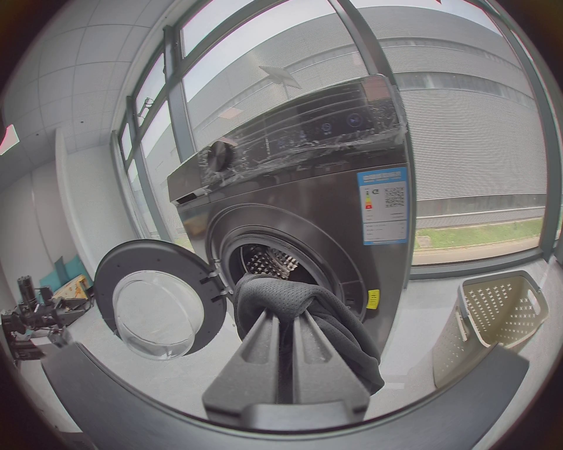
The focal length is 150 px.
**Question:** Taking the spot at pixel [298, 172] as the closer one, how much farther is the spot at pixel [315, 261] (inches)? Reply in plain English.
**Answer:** The spot at pixel [315, 261] is farther by 2.5 in.

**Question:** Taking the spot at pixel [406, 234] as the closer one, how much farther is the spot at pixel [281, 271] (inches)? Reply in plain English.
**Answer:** The spot at pixel [281, 271] is farther by 14.6 in.

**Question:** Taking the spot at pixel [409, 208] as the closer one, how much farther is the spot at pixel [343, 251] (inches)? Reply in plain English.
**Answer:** The spot at pixel [343, 251] is farther by 2.8 in.

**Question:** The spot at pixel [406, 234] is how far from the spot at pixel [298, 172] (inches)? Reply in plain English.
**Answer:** Just about 7.3 in.

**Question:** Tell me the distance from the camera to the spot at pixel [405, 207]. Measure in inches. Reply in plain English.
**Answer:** 6.9 in from the camera.

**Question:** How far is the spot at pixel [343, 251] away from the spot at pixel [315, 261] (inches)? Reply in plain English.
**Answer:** About 2.5 in.

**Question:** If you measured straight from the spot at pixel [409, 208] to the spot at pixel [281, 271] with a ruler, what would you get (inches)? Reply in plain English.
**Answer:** Approximately 18.4 in.

